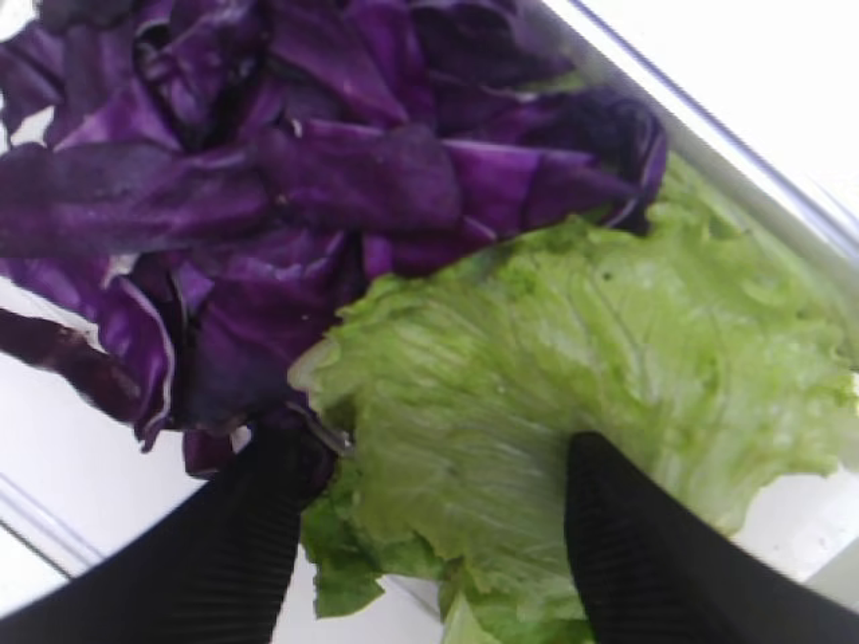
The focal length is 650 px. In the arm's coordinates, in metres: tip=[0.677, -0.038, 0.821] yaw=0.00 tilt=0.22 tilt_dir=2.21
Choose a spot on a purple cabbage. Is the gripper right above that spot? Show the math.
Purple cabbage: at (246, 160)
Spot straight below the gripper: (431, 433)
Offset right in the picture ≈ -0.037 m
Offset up in the picture ≈ 0.050 m
Picture right, in the arm's axes = (cos(yaw), sin(yaw)) = (cos(0.00), sin(0.00)) = (1.000, 0.000)
Picture up, in the arm's axes = (-sin(yaw), cos(yaw)) = (0.000, 1.000)
Move = offset right × picture right + offset up × picture up = -0.037 × (1.000, 0.000) + 0.050 × (0.000, 1.000) = (-0.037, 0.050) m
New position = tip + move = (0.677, -0.038) + (-0.037, 0.050) = (0.640, 0.012) m
Distance to move = √((-0.037)² + 0.050²) = 0.062 m
Lined up (within 0.02 m)? 0.062 ≥ 0.02, so no
